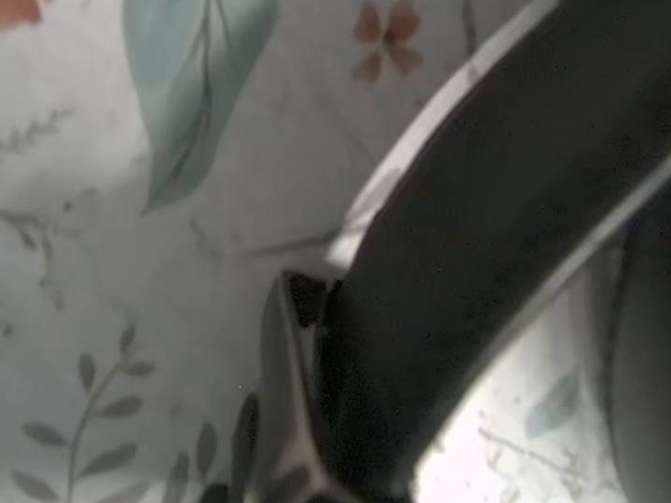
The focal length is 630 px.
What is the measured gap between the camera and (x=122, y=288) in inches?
3.57

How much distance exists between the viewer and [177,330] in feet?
0.31

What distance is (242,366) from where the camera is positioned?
0.10 metres

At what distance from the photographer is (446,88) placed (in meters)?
0.09

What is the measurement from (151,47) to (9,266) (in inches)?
1.42

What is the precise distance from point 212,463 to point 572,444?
0.06m

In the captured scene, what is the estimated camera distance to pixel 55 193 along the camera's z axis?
3.28 inches

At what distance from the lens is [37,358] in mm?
93

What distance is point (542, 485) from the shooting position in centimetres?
11.8

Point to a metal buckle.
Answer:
[299, 474]

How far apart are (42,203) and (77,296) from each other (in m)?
0.01

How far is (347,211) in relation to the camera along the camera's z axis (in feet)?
0.30

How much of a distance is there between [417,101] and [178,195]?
35 millimetres

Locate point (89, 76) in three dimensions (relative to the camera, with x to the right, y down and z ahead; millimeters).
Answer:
(-32, -22, 78)

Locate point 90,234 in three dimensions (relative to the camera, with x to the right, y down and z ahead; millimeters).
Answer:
(-35, -3, 87)
